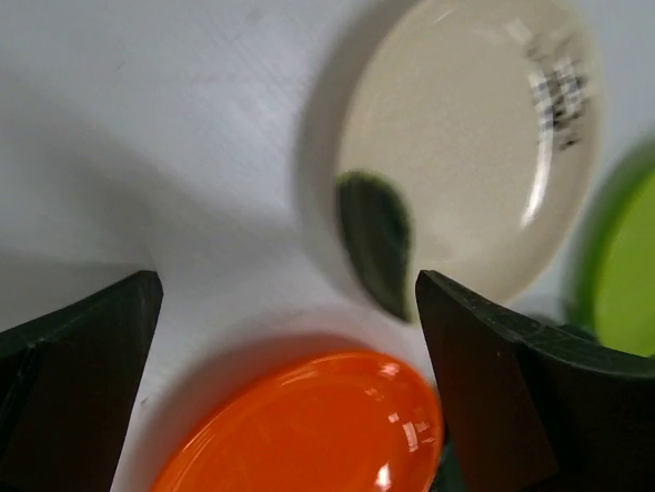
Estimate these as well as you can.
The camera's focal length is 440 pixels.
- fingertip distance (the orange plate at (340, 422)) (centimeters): 9.6
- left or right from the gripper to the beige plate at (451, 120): right
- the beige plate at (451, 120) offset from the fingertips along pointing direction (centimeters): 7.6
